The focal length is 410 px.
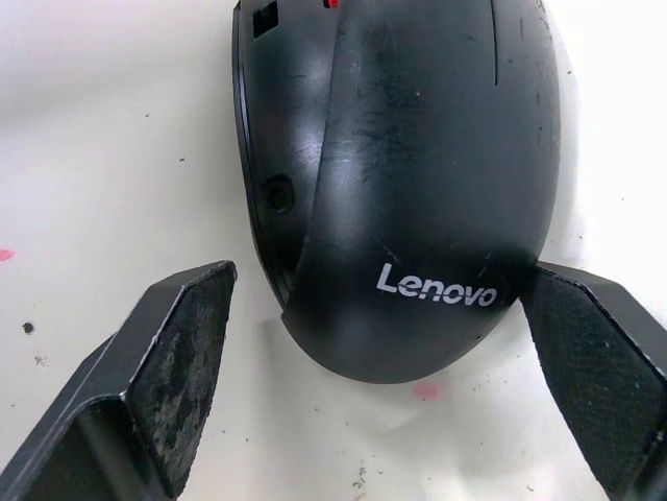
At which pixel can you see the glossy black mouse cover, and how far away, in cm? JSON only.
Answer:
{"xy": [426, 177], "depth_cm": 8.0}

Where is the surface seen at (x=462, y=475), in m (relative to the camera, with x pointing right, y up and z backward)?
(0.033, -0.058, -0.104)

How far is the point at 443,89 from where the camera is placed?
0.266 ft

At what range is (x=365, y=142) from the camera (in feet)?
0.263

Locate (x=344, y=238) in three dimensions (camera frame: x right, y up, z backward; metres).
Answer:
(0.002, 0.002, -0.081)

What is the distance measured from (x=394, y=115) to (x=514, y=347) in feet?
0.225

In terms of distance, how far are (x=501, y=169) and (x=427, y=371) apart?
0.156 ft

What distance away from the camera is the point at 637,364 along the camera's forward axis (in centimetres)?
6.1

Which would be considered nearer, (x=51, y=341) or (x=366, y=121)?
(x=366, y=121)

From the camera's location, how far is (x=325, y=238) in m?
0.082

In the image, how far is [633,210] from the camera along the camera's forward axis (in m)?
0.109

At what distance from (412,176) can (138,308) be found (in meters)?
0.055

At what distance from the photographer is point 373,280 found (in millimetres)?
82

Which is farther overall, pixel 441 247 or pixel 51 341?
pixel 51 341

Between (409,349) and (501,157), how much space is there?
1.77 inches

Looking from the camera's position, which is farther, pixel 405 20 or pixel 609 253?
pixel 609 253

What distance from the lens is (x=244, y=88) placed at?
0.096 m

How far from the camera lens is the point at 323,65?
0.276 ft
